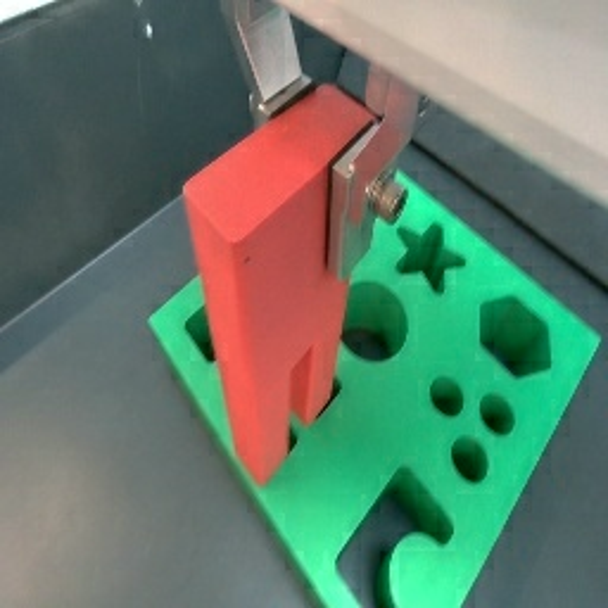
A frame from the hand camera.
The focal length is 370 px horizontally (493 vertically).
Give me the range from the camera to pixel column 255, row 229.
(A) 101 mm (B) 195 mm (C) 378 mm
(A) 101 mm
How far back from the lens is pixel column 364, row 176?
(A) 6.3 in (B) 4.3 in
(B) 4.3 in
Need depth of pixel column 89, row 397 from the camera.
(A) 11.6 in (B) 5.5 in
(A) 11.6 in
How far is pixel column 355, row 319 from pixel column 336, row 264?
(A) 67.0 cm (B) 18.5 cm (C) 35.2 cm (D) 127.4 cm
(B) 18.5 cm
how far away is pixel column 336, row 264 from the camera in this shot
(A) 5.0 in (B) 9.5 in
(A) 5.0 in
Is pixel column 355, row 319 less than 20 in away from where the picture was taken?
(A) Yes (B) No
(A) Yes
